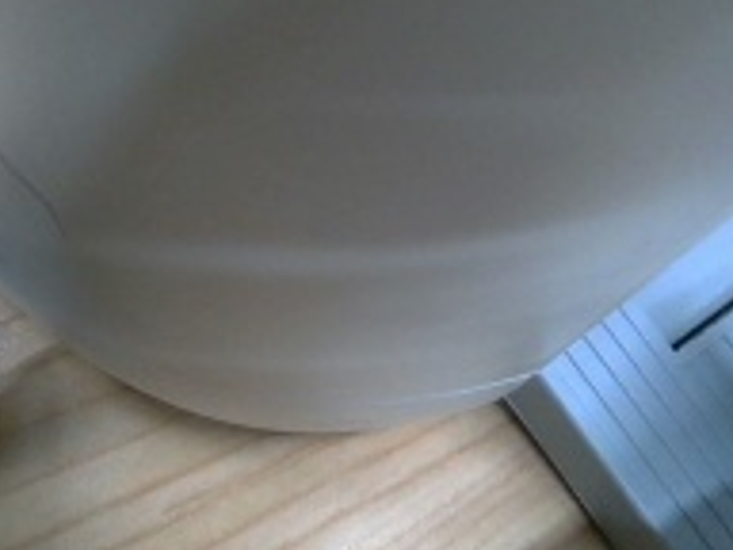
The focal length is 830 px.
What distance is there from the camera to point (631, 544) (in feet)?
0.306

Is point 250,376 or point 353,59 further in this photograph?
point 250,376

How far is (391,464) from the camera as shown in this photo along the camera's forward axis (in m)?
0.096

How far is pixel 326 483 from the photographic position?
0.094 metres

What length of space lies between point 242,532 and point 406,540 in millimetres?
18

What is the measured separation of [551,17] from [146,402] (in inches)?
2.78

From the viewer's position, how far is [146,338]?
0.228 feet

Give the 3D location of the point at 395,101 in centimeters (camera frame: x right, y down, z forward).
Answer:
(0.1, -0.9, 4.1)

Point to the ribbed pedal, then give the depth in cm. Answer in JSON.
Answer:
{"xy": [712, 429], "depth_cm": 8.7}

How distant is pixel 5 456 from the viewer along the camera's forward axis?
0.089 meters

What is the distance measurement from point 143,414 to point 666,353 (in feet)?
0.189

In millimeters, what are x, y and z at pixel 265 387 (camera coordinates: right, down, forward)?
(-9, 10, 76)

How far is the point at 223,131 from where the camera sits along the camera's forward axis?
4.3 cm

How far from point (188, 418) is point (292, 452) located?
0.041ft

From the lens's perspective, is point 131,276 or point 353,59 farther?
point 131,276

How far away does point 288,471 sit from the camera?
0.307 feet

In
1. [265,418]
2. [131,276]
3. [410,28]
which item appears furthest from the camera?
[265,418]

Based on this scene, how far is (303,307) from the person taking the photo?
0.198 ft
